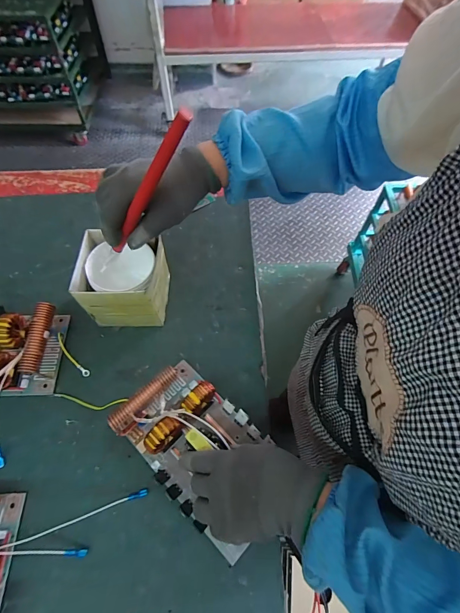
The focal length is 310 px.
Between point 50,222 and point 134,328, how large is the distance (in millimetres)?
307

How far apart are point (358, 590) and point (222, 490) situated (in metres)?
0.137

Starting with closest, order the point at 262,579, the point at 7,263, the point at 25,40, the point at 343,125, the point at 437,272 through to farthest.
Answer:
the point at 437,272
the point at 343,125
the point at 262,579
the point at 7,263
the point at 25,40

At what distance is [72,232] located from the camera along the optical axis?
2.015ft

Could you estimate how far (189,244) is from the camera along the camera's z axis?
59.2 cm

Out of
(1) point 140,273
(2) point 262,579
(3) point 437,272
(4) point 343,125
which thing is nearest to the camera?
(3) point 437,272

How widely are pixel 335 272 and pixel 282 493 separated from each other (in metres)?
1.312

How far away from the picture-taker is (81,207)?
0.644m

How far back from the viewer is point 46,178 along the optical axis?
27.49 inches

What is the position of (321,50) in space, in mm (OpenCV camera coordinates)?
(526, -1476, 1794)

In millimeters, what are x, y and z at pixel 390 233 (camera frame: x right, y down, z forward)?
(126, -57, 245)

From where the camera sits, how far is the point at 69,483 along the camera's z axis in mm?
415

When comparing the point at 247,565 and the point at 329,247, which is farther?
the point at 329,247

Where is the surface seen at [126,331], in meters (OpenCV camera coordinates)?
(-0.167, 0.041, 0.510)

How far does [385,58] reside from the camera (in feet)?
6.200

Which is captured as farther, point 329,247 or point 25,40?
point 25,40

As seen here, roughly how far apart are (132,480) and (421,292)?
403 mm

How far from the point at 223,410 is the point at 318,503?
0.188m

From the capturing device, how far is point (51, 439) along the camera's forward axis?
44.0cm

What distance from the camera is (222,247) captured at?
59.3cm

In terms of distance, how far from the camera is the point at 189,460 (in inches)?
14.40

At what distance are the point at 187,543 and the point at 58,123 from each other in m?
2.674

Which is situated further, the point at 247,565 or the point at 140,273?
the point at 140,273
